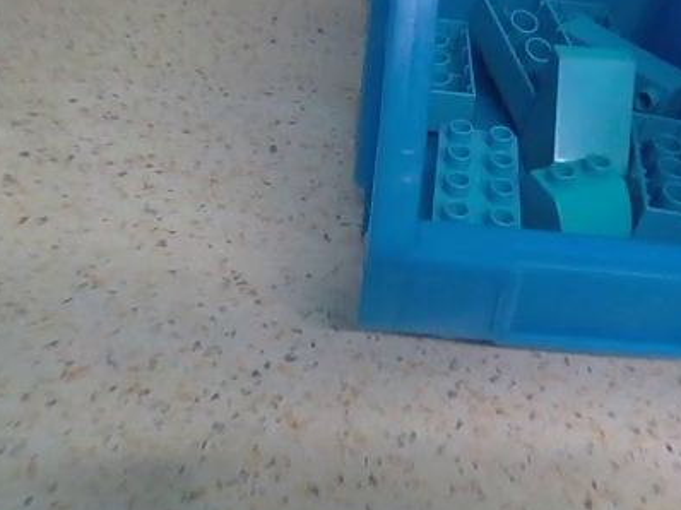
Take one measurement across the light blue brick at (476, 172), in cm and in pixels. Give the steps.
True size ≈ 3.0 cm
Edge pixels: (437, 169), (517, 176)
Size in pixels = √((517 − 437)² + (176 − 169)²) = 80 px
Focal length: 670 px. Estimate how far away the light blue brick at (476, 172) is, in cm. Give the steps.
Distance = focal length × true size ÷ size in pixels = 670 × 3.0 ÷ 80 = 25.1 cm
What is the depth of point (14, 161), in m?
0.263
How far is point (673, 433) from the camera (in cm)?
21.3
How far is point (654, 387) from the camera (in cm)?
22.3
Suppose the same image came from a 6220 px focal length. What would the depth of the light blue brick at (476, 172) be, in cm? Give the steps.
Distance = focal length × true size ÷ size in pixels = 6220 × 3.0 ÷ 80 = 233.2 cm
